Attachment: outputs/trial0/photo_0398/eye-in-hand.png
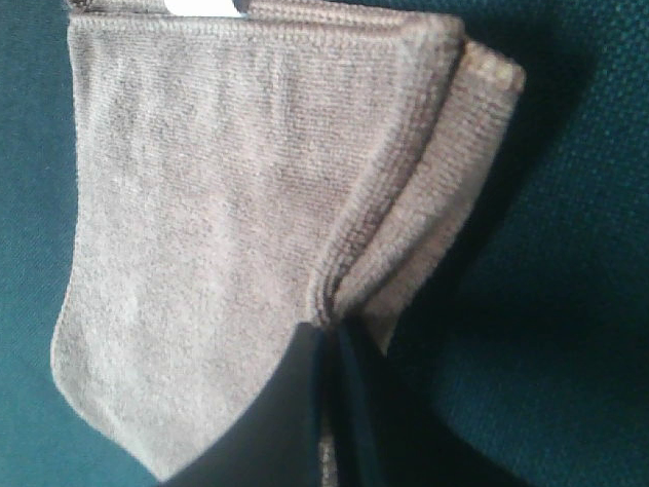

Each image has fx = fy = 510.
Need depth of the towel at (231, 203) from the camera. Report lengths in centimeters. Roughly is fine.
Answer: 16 cm.
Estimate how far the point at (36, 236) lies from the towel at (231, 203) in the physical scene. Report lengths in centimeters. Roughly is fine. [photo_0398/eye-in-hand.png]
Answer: 13 cm.
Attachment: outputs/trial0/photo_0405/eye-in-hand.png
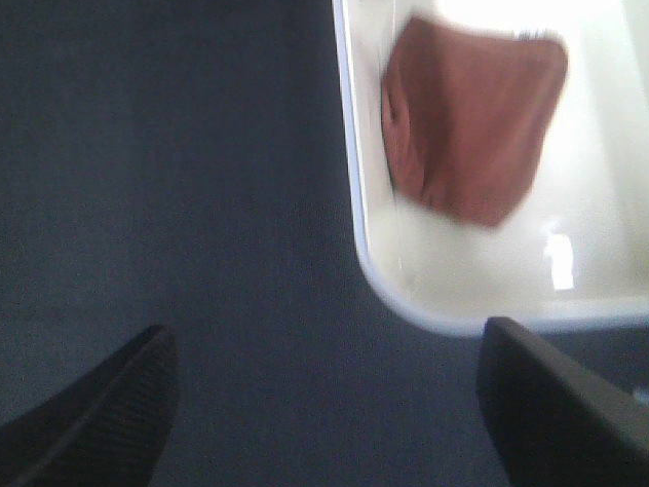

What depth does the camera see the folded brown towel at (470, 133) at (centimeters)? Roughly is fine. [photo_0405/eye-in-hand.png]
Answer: 44 cm.
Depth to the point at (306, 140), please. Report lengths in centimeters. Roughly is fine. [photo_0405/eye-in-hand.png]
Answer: 47 cm.
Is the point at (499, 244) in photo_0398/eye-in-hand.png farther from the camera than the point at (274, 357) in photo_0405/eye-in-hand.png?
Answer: No.
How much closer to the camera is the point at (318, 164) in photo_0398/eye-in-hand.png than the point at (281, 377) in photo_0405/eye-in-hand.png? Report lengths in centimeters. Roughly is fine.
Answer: 31 cm.
